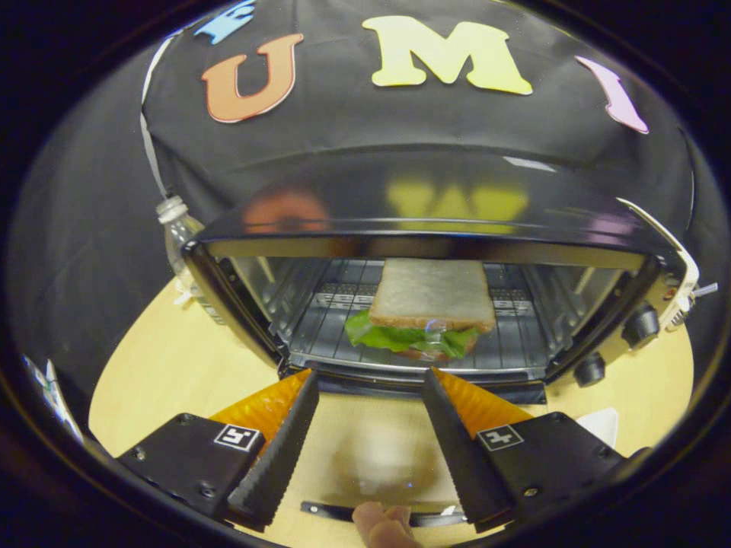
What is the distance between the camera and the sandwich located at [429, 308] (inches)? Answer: 7.8 inches, roughly.
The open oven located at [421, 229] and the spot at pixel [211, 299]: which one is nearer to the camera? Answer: The open oven located at [421, 229] is the nearer one.
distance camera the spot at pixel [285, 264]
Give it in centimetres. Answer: The camera is 20.3 centimetres from the spot at pixel [285, 264].
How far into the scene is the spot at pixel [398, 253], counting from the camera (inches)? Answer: Looks like 4.0 inches.
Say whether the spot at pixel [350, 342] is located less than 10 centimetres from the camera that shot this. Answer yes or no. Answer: No
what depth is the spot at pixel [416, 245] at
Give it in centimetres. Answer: I'd estimate 9.8 centimetres.
